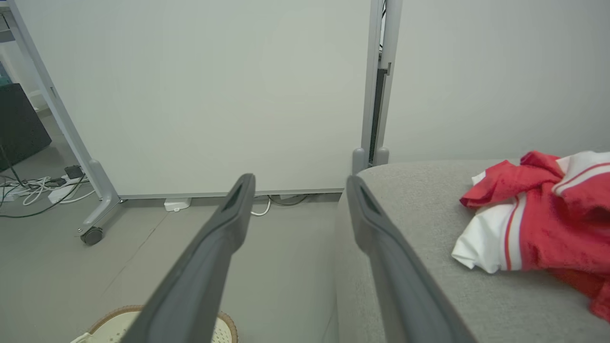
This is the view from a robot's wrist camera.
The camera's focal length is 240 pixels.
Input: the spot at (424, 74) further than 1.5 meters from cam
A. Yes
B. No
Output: B
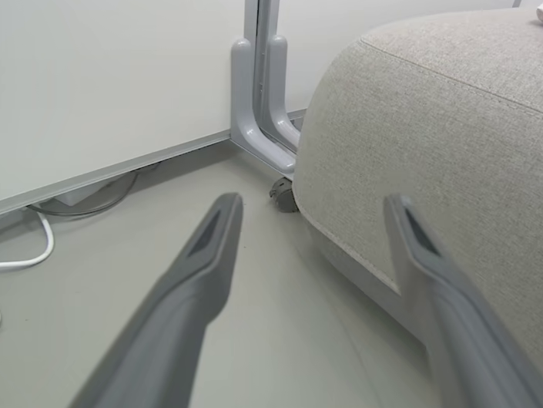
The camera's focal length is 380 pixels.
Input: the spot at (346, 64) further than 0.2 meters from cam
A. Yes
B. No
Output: A
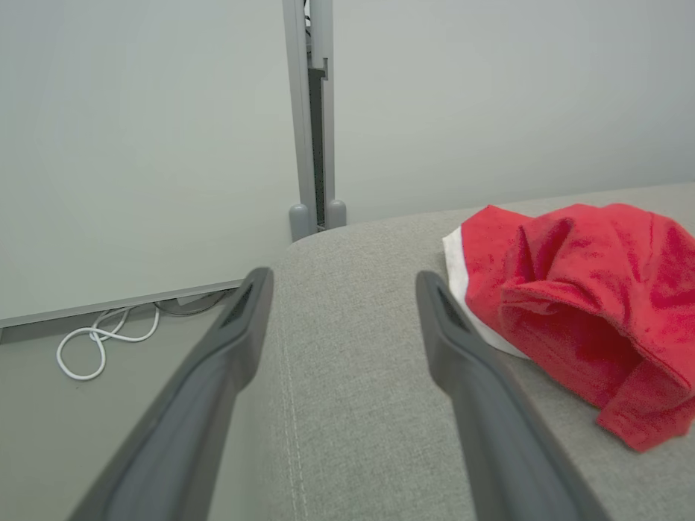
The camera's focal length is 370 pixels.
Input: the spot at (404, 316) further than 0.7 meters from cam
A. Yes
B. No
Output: B
